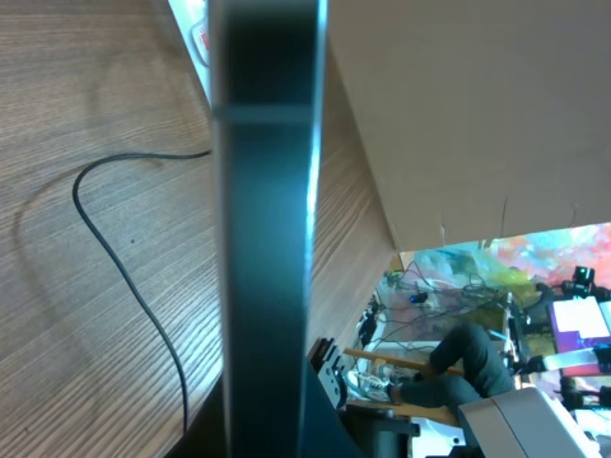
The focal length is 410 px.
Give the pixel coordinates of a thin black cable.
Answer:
[124,272]

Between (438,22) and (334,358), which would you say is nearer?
(334,358)

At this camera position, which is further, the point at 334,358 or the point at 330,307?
the point at 330,307

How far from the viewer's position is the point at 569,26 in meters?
0.650

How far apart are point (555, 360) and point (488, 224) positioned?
4.721ft

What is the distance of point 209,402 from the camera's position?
0.068 metres

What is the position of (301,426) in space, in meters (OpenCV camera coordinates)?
(-0.001, 0.030, 0.062)

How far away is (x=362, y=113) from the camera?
33.27 inches

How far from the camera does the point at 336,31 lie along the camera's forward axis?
0.792m

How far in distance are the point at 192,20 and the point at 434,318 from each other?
231.3cm

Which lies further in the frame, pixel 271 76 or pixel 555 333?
pixel 555 333

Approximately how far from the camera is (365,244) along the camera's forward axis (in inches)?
32.30

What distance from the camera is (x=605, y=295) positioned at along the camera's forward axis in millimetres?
1832

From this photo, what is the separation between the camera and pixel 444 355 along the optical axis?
1.718m

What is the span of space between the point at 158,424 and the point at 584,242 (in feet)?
7.585

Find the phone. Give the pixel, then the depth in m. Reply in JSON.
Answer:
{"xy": [267, 229], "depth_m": 0.051}

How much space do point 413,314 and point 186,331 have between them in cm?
226.9

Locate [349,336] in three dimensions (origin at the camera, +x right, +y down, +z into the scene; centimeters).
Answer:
(7.3, 18.4, 71.2)

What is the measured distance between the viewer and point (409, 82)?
2.559 ft
